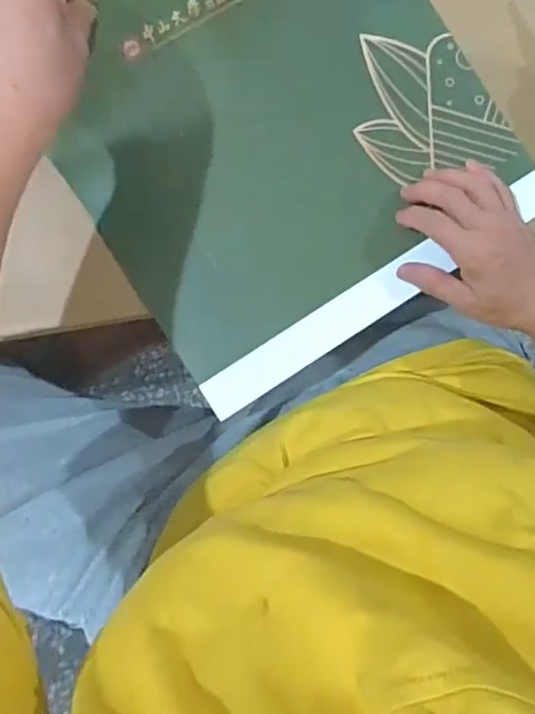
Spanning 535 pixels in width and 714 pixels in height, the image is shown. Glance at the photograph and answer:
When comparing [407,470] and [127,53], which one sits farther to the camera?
[127,53]

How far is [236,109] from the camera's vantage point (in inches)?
18.23

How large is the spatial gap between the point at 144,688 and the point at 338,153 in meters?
0.386

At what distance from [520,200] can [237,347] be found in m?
0.265

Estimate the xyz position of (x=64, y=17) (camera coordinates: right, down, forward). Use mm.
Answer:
(-121, -205, 358)

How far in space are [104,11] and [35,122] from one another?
0.127 metres

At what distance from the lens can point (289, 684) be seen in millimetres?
234

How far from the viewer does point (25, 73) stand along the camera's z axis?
33.9cm

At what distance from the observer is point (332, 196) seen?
48.6 centimetres

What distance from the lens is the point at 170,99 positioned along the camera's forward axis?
45.8 cm

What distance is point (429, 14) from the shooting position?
449 millimetres

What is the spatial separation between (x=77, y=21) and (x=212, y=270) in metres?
0.194

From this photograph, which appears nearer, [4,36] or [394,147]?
[4,36]

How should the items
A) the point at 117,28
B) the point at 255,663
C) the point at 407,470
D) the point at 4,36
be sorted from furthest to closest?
the point at 117,28, the point at 4,36, the point at 407,470, the point at 255,663

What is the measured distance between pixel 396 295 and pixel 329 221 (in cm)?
8.7

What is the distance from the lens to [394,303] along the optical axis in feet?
1.517

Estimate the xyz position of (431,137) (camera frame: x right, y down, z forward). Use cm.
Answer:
(13.4, -18.0, 45.9)

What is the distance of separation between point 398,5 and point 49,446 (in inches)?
17.90

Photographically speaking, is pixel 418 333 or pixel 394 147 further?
pixel 418 333

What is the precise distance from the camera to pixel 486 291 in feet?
1.393

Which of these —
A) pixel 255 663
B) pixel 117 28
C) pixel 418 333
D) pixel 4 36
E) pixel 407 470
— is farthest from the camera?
pixel 418 333

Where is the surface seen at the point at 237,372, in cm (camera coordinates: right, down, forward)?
(-2.1, 1.0, 48.1)

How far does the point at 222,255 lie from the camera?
1.588 feet
